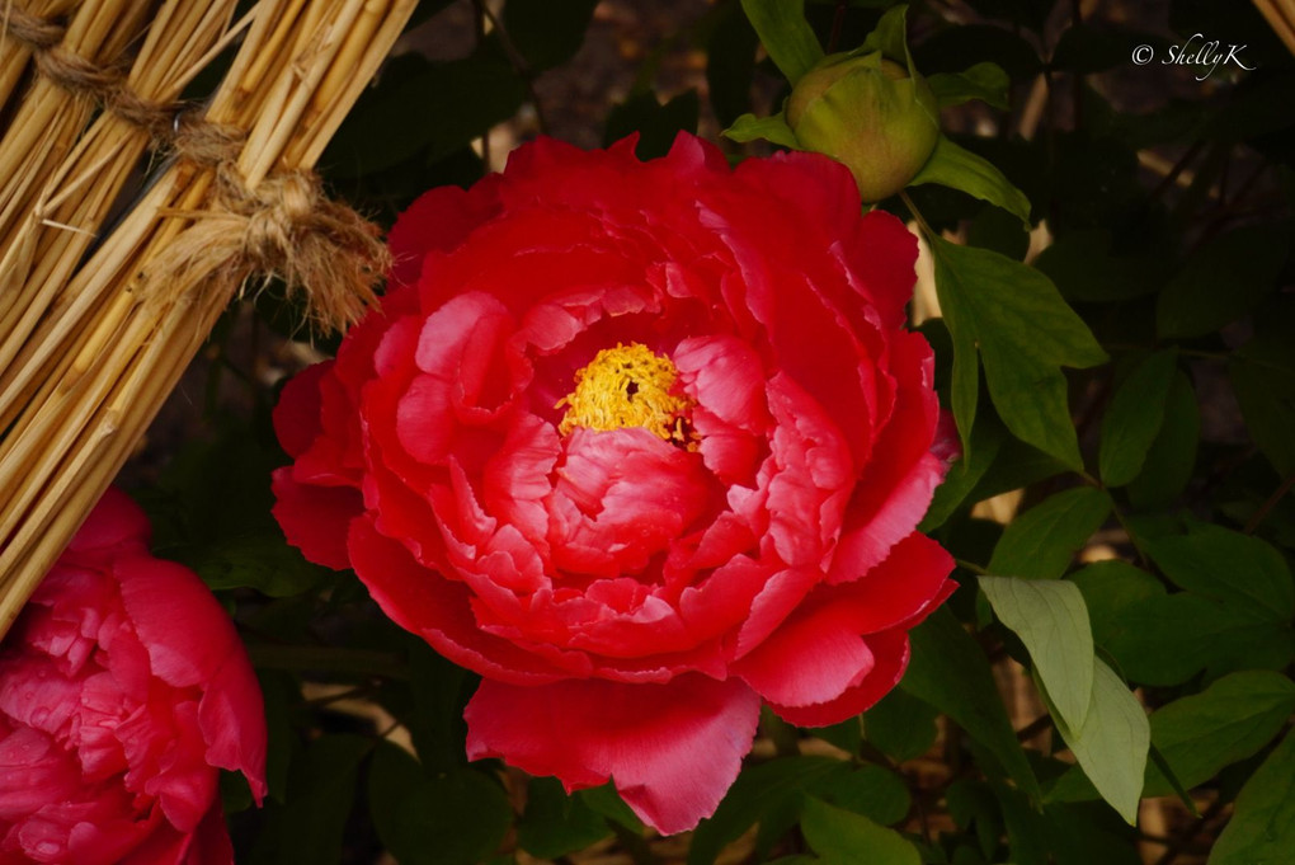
How far back from the lens is the red peony flower @ column 637, row 457? 20.2 inches
The outer petal @ column 625, row 739 is how far from the camera? 18.9 inches
What's the length of the vector from the green flower bud @ column 866, row 120 to the flower center @ column 630, row 395? 4.3 inches
Would you say the twine knot is behind the flower center, depth-wise, from the camera's view? no
Could you estimate how far point column 629, row 484 is from the camera? 19.9 inches
